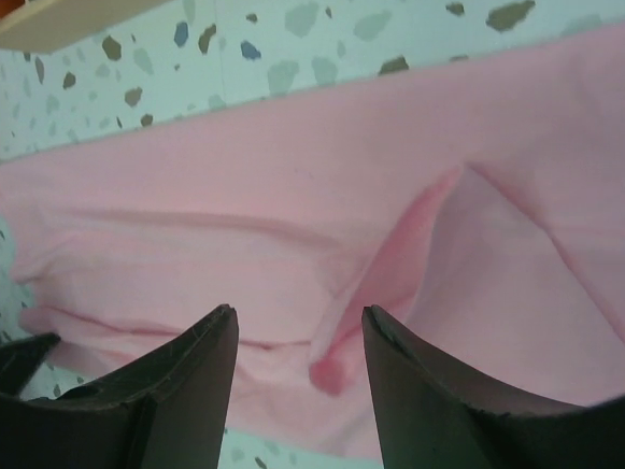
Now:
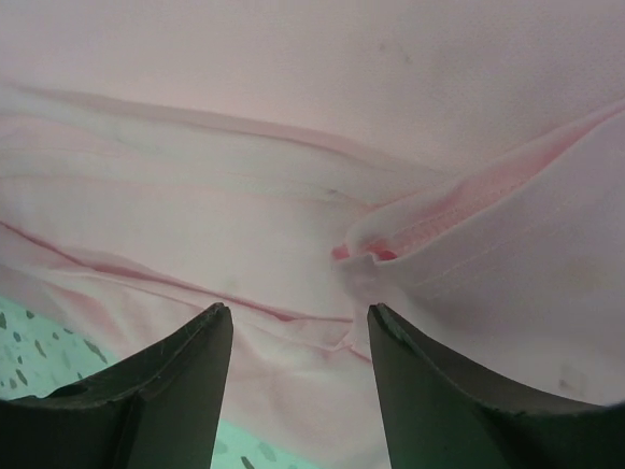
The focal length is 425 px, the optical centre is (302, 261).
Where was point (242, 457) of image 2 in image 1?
[255, 458]
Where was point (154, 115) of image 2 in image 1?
[167, 220]
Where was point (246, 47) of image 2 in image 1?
[220, 176]
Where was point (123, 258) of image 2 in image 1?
[153, 320]
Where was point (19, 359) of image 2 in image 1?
hidden
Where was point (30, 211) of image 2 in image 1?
[81, 296]
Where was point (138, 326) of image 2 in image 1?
hidden
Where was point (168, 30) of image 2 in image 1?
[171, 169]
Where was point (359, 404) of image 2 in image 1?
[326, 395]
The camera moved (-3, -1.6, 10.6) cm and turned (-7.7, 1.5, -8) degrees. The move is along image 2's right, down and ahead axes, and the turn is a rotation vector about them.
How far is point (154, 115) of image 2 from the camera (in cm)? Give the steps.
Match in image 1: (167, 220)
Lens distortion: small
Corrected for the turn = (167, 220) rotated by (7.7, -1.5, 8) degrees = (162, 141)
Shift in y = 141 - 115 = 26 px
Pixels from centre = 141 - 261 = -120 px
Depth = (focal length * move down - pixels from centre * move ahead) / shift = (425 * (-1.6) - (-120) * 10.6) / 26 = (-680 - (-1272)) / 26 = 592 / 26 = 22.8 cm
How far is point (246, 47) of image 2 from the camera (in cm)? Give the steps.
Match in image 1: (220, 176)
Lens distortion: small
Corrected for the turn = (220, 176) rotated by (7.7, -1.5, 8) degrees = (222, 102)
Shift in y = 102 - 47 = 55 px
Pixels from centre = 102 - 261 = -159 px
Depth = (focal length * move down - pixels from centre * move ahead) / shift = (425 * (-1.6) - (-159) * 10.6) / 55 = (-680 - (-1685.4)) / 55 = 1005.4 / 55 = 18.3 cm
